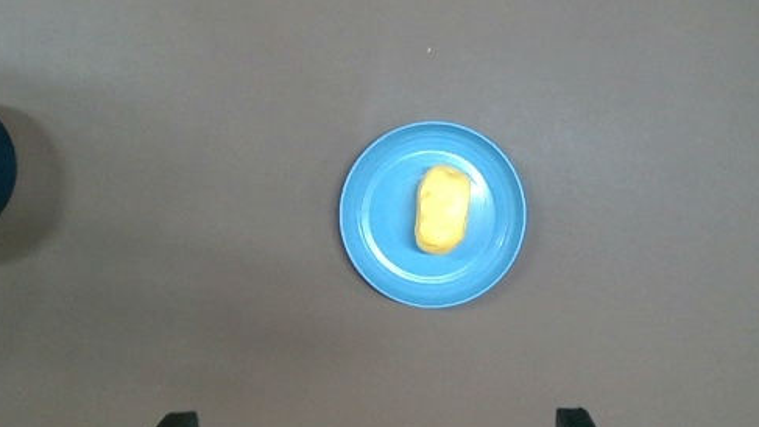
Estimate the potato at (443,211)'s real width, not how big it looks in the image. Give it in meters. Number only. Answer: 0.053
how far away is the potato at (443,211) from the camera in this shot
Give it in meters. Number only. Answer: 0.617
